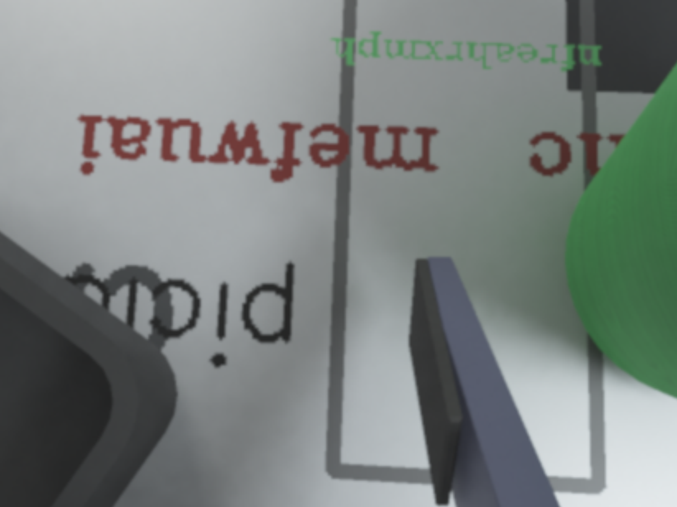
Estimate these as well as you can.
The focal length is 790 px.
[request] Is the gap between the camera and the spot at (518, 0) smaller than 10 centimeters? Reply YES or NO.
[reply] NO
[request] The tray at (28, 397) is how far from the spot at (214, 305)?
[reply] 4.6 centimeters
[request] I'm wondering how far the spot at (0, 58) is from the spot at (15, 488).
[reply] 10.2 centimeters
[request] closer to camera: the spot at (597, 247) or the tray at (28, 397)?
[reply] the spot at (597, 247)
